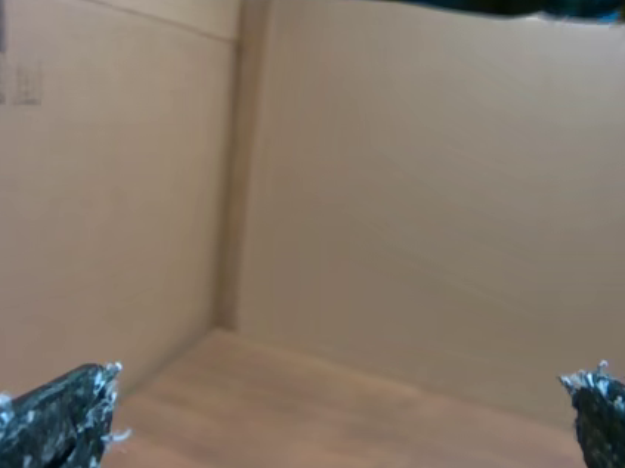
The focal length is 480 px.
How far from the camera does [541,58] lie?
78.3 centimetres

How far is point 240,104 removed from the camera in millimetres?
1033

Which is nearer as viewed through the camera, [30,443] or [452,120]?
[30,443]

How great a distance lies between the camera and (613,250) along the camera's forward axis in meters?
0.810

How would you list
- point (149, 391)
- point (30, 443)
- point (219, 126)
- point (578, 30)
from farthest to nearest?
point (219, 126)
point (149, 391)
point (578, 30)
point (30, 443)

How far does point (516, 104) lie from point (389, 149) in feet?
0.807

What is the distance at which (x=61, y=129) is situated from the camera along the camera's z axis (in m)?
0.658

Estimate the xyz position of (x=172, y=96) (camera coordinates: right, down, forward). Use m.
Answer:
(-0.240, -0.237, 0.842)

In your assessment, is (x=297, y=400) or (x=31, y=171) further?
(x=297, y=400)

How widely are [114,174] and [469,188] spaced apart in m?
0.612

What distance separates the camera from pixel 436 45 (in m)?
0.846

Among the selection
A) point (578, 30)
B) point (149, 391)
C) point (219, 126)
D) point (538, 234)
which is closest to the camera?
point (578, 30)

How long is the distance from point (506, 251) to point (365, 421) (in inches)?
16.16

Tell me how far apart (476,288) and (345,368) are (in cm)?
33.0

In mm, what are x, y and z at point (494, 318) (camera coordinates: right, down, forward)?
(360, 167, 927)

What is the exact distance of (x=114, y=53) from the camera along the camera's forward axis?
2.313ft

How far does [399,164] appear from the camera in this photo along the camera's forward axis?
926 millimetres

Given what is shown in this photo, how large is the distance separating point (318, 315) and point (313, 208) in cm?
24.4

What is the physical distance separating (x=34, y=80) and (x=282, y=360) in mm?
696

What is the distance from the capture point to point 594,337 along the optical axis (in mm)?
860

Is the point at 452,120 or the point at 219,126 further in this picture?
the point at 219,126

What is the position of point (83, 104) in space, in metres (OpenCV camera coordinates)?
(-0.313, -0.179, 0.679)

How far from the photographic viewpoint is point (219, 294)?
1.164 metres
